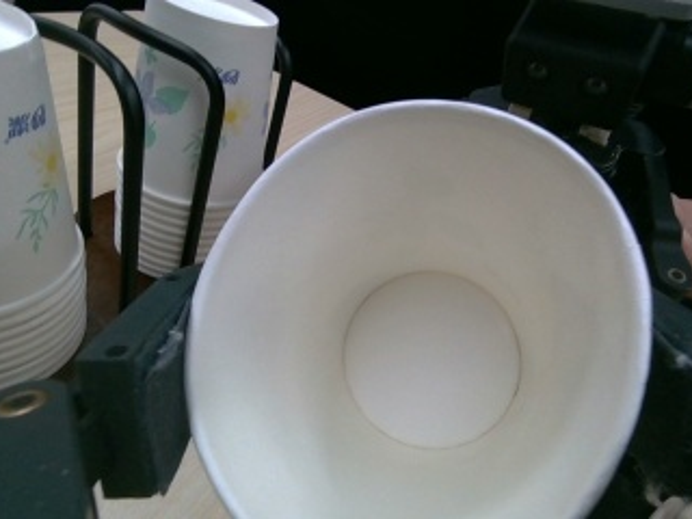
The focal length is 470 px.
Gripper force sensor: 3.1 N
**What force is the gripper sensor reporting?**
3.1 N

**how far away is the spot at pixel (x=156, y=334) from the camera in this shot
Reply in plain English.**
In this image, the depth of the spot at pixel (x=156, y=334) is roughly 6.8 cm.

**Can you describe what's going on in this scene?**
A dark gripper is holding a white paper cup, and the camera looks straight into its empty inside. Behind it, stacks of upside-down paper cups with floral prints stand in a black wire holder. The holder rests on a light wood-look surface.

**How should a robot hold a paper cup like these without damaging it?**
Gently, without squeezing hard

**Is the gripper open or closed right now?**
It is partly open, with its jaws closed around a paper cup.

